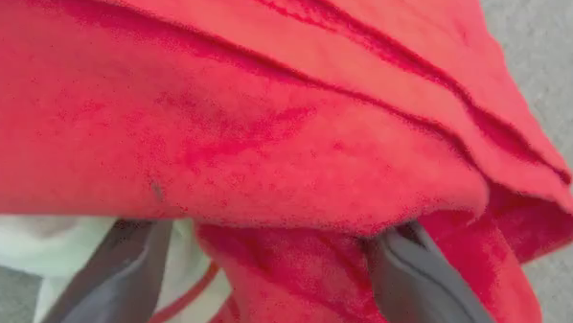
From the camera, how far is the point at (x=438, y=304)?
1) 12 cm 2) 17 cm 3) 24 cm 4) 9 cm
4)
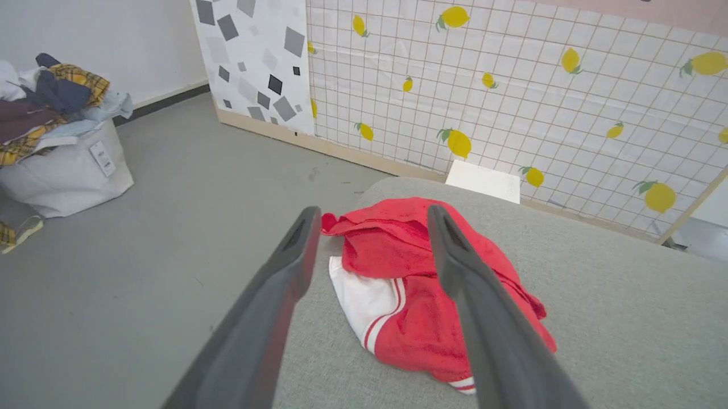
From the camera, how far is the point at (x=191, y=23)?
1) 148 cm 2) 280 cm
1)
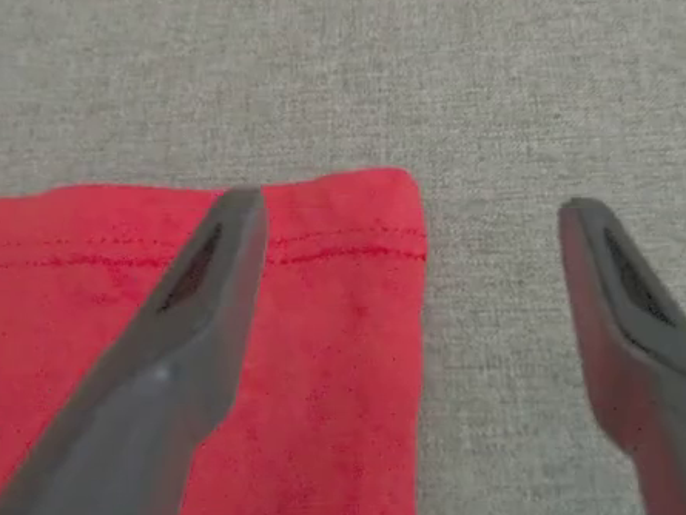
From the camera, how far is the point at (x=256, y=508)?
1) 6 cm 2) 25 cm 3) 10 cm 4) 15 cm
4)
